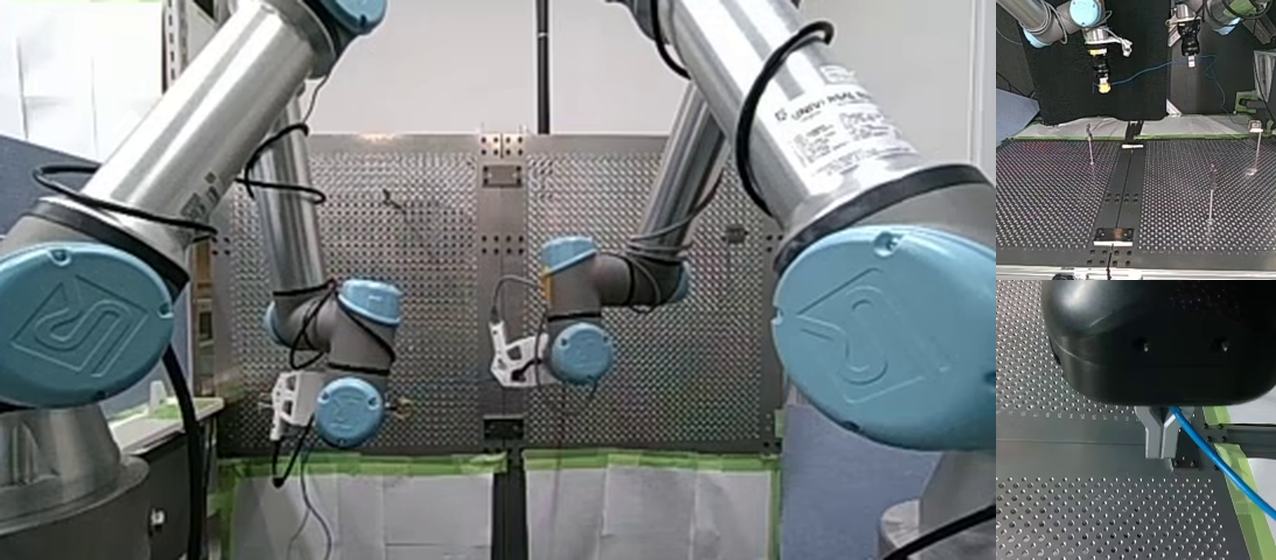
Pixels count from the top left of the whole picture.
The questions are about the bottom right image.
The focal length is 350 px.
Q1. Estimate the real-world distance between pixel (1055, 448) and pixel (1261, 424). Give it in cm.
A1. 40.1 centimetres.

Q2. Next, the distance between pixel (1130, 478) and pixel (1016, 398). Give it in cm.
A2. 24.5 centimetres.

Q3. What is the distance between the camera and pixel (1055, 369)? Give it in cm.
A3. 67.9 centimetres.

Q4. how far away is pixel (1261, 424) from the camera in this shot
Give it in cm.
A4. 70.4 centimetres.

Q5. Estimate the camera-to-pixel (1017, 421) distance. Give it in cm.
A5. 59.1 centimetres.

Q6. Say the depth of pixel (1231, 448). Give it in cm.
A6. 64.5 centimetres.

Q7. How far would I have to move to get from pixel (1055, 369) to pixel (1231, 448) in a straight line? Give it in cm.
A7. 36.0 centimetres.

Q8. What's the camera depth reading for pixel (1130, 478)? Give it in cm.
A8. 57.0 centimetres.

